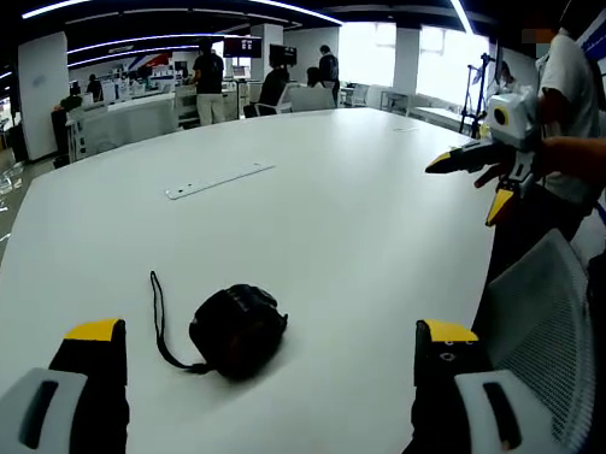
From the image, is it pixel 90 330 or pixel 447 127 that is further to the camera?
pixel 447 127

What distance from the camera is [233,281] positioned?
1.084ft

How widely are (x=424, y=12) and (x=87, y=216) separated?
635.7 cm

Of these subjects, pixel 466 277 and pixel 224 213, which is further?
pixel 224 213

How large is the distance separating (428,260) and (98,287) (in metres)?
0.521

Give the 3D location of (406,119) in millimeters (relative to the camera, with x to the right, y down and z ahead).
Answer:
(794, -784, 1676)

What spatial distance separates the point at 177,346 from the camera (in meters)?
0.237

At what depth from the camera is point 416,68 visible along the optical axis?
4.645 metres

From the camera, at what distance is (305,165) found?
2.279ft

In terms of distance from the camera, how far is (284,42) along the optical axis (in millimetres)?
6172

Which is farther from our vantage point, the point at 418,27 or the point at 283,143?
the point at 418,27

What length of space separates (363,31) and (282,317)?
717.3 centimetres

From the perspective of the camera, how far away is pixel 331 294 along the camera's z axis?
1.070ft

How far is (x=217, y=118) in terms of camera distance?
2907mm

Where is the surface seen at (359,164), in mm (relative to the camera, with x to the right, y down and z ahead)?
(174, -187, 743)

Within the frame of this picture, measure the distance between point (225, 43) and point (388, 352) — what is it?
158.16 inches

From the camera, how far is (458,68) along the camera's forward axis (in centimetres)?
396.8

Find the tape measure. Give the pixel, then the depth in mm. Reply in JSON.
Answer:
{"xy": [240, 330], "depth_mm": 194}
